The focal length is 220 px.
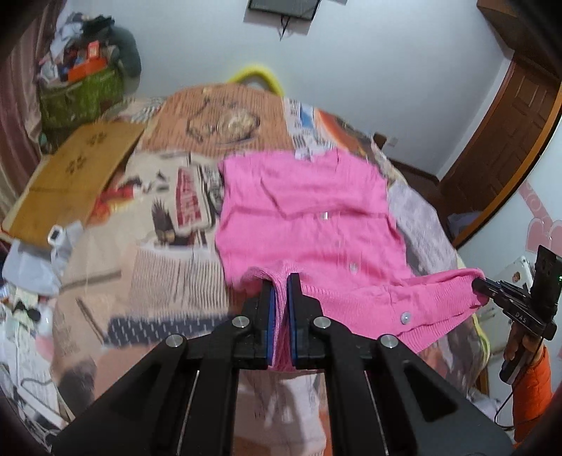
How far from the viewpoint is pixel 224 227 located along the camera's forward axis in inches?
12.09

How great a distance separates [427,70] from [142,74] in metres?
2.17

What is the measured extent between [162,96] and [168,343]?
5.620ft

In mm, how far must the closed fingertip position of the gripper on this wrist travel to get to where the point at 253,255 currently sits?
157

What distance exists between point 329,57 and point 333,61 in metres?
0.05

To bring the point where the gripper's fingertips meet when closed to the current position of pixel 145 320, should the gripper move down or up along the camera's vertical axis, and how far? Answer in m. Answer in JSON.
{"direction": "down", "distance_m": 0.076}

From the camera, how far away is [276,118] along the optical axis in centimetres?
63.9

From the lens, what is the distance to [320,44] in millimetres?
1023

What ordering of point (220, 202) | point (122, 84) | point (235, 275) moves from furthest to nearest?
point (122, 84)
point (220, 202)
point (235, 275)

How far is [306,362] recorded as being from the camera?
6.6cm

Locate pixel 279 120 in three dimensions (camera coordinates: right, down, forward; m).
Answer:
(-0.007, -0.342, 0.638)

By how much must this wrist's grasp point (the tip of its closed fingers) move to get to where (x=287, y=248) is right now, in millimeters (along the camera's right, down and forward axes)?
(9, -6, 166)

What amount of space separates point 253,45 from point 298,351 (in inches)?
60.80

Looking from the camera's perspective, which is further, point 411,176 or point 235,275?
point 411,176

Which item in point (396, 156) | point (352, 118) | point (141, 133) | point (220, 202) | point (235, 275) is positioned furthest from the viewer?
point (396, 156)

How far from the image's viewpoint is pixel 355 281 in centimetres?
28.5

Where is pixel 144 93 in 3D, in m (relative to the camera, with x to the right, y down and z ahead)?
(-1.010, -0.984, 1.126)

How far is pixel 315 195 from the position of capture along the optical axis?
365 mm

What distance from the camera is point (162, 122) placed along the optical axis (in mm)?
529

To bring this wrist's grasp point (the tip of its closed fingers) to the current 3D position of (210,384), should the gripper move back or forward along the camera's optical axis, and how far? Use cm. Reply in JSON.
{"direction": "back", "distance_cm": 8.3}

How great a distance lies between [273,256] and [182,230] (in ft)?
0.46

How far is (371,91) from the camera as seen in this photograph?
1305 mm

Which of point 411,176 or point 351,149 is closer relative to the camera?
point 351,149

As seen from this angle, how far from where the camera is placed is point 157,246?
276mm

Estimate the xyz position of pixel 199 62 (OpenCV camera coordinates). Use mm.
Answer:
(-546, -1095, 1052)

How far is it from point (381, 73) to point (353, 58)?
0.816 feet

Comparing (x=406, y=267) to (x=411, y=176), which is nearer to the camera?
(x=406, y=267)
